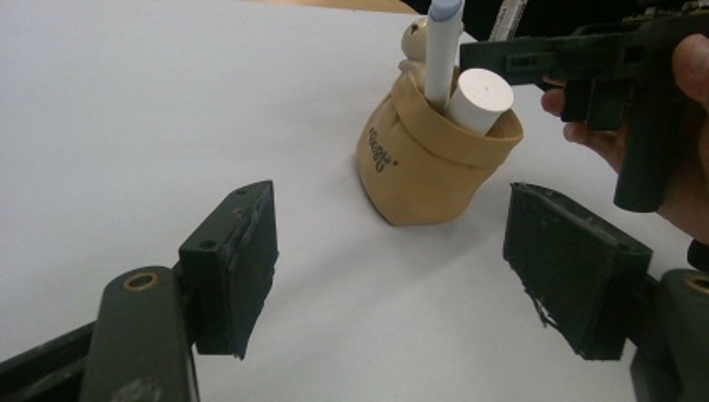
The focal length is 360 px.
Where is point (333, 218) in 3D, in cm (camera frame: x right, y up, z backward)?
(-1.2, -1.0, -21.3)

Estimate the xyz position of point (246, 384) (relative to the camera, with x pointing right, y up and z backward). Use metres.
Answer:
(-0.042, -0.071, -0.139)

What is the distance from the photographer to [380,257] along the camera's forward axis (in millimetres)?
206

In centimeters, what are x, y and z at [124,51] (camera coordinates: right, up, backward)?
(-16.1, 10.5, -25.2)

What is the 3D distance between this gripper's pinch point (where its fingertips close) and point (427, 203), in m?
0.10

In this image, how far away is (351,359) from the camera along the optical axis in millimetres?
160

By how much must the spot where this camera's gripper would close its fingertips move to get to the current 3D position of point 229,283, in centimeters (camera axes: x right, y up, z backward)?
(-3.3, -1.4, 4.3)

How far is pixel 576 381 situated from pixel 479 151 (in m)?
0.13

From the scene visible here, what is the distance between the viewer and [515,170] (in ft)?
1.07

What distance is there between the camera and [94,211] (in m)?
0.17

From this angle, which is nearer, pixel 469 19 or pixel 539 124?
pixel 539 124

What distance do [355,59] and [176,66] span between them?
17.4cm

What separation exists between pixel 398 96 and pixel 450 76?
1.58 inches

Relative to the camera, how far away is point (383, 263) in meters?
0.20

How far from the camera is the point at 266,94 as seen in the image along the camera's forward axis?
274 millimetres

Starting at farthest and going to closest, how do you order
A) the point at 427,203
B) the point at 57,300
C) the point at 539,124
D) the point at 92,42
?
1. the point at 539,124
2. the point at 92,42
3. the point at 427,203
4. the point at 57,300

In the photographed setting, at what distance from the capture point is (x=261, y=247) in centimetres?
8.9

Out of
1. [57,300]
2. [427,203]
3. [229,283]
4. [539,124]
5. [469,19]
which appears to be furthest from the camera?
[469,19]

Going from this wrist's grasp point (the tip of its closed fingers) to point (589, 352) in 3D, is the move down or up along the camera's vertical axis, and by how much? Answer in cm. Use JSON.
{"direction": "down", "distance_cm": 2.9}

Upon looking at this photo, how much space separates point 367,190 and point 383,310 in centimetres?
7.8

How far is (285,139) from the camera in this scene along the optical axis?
0.808 ft

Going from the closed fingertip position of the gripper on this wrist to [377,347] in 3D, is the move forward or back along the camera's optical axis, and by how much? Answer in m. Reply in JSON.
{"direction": "forward", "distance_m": 0.056}

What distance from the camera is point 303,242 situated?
19.4 cm

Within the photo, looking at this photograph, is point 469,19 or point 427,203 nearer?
point 427,203

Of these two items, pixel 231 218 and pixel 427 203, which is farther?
pixel 427 203

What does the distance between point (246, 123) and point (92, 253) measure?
0.12m

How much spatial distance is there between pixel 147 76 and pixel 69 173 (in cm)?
9.8
